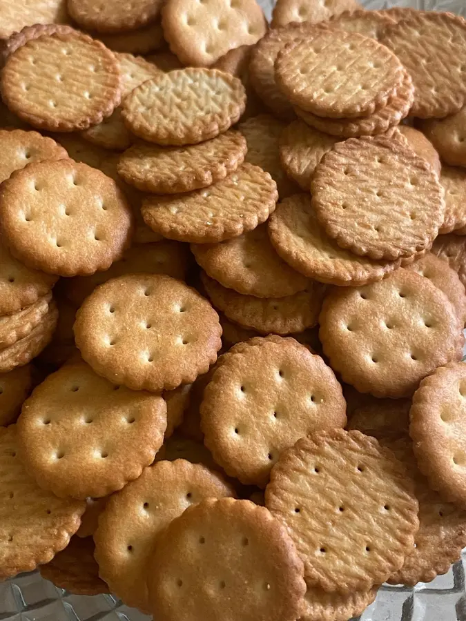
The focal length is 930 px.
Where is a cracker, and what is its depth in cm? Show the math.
Position in the image: (344, 508)
Endpoints: (309, 436), (380, 582)
Size in the image = sqrt((380 - 309)^2 + (582 - 436)^2) = 162 px
Real size: about 4.8 cm
Distance = focal length * real size / size in the image = 930 * 4.8 / 162 = 27.6 cm
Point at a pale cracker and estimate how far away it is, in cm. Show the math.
Position in the image: (214, 208)
Endpoints: (149, 225), (276, 191)
Size in the image = sqrt((276 - 149)^2 + (225 - 191)^2) = 131 px
Real size: about 4.3 cm
Distance = focal length * real size / size in the image = 930 * 4.3 / 131 = 30.5 cm
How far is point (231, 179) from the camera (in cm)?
31.5
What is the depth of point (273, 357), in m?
0.299
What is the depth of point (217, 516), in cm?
26.4
